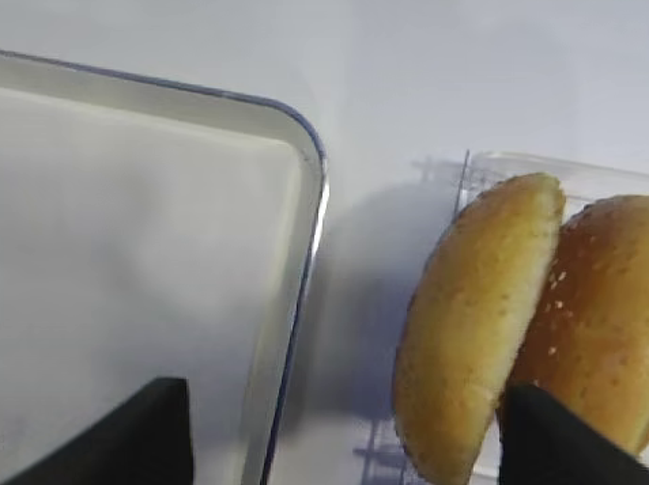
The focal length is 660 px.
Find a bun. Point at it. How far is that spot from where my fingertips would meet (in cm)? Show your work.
Where the fingertips would meet: at (353, 415), depth ≈ 12.2 cm
Bun: at (475, 299), depth ≈ 15.8 cm
Forward = object depth − fingertip depth = 15.8 − 12.2 = 3.6 cm
Right of the fingertips ≈ 2.9 cm
Down from the fingertips ≈ -2.0 cm
Distance = √(forward² + right² + down²) = √(3.6² + 2.9² + (-2.0)²) = 5.0 cm
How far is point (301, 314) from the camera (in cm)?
26.6
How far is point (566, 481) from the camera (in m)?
0.09
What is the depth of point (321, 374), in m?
0.28
